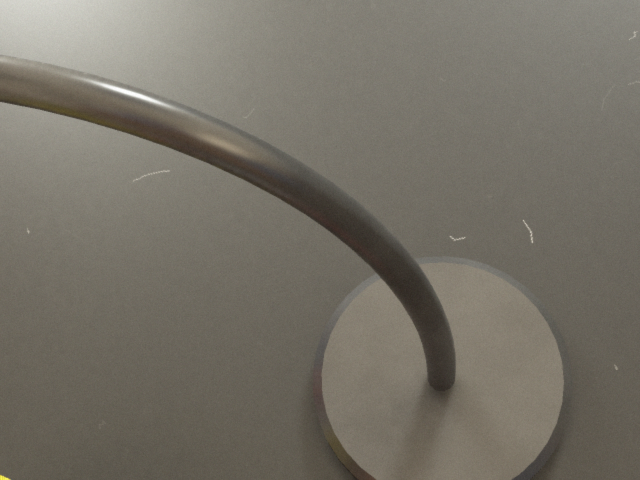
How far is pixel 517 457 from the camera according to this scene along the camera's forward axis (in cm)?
63.2

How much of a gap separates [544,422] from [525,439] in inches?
0.51

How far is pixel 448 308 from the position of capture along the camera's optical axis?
2.160 feet

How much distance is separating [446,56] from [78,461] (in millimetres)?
303

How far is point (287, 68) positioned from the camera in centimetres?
72.8

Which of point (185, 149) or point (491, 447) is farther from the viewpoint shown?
point (491, 447)

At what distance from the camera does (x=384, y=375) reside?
65.0cm

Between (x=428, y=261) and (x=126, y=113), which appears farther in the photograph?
(x=428, y=261)

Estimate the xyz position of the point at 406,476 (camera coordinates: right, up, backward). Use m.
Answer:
(0.043, -0.118, -0.633)

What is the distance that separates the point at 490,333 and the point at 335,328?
0.08 meters

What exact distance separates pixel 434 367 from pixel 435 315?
0.268ft

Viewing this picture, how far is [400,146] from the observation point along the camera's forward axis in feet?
2.32

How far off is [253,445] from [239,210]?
0.13 m

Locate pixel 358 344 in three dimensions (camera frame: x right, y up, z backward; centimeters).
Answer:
(2.0, -5.4, -65.6)

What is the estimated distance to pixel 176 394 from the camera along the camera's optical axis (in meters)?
0.67

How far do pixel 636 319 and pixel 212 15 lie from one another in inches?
11.70

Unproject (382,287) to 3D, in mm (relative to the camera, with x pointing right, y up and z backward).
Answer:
(33, -25, -664)

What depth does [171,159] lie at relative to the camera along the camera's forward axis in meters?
0.71

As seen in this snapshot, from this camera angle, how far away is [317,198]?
1.360ft

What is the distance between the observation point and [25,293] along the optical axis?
696 millimetres
